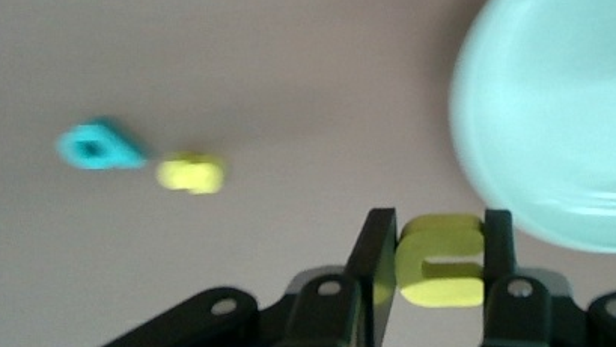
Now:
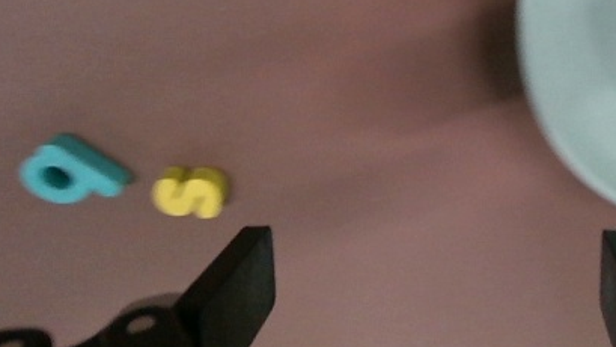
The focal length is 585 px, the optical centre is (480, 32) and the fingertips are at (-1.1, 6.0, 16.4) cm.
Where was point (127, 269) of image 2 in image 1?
[132, 226]
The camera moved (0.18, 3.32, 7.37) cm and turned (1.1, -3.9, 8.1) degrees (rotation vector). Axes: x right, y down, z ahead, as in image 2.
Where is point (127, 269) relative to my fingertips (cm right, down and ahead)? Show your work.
Match in image 1: (132, 226)
Lens distortion: small
With the camera's turn undone = (132, 226) rotated by (-1.1, 3.9, -8.1) degrees = (212, 275)
Disparity in x = 212 - 127 = 85 px
Pixels from centre = 212 - 480 = -268 px
Depth = (focal length × move right - pixels from centre × move ahead) / disparity = (585 × 0.18 - (-268) × 7.37) / 85 = (105.3 - (-1975.16)) / 85 = 2080.46 / 85 = 24.5 cm
Right of the camera ≈ -15.0 cm
Down from the camera ≈ 10.0 cm
Offset = (right, down, depth) - fingertips = (-15.0, 10.0, 24.5) - (-1.1, 6.0, 16.4) = (-13.9, 4.0, 8.1) cm
Between the fingers? no
